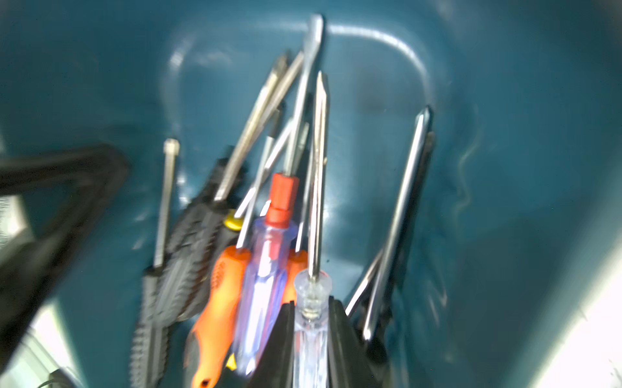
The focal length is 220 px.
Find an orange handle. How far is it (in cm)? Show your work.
Pixel: (212, 330)
Edge pixels: (202, 312), (235, 324)
Span in pixels = √((235 - 202)² + (324 - 312)²) = 35 px
True span ≈ 1.9 cm
Distance from the camera = focal length · true span / span in pixels = 220 · 1.9 / 35 = 11.9 cm
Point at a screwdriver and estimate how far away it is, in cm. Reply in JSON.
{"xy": [150, 345], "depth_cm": 12.6}
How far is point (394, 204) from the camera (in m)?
0.109
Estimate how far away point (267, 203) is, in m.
0.120
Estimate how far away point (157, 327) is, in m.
0.126
